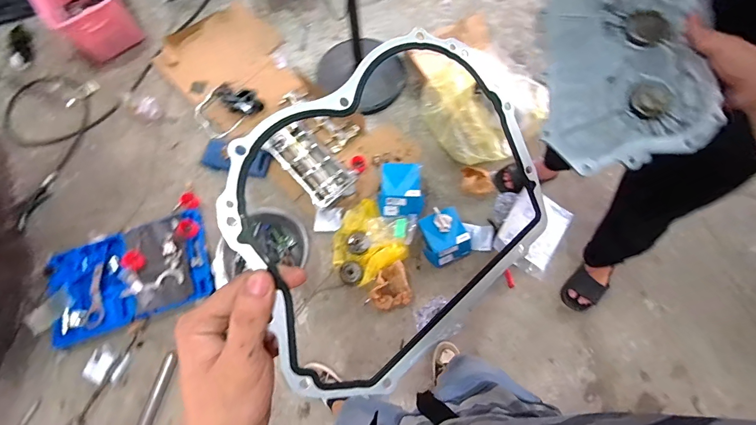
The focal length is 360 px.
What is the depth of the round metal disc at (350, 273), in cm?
150.7
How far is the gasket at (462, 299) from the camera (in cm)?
26.4
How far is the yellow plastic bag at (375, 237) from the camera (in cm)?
150.2
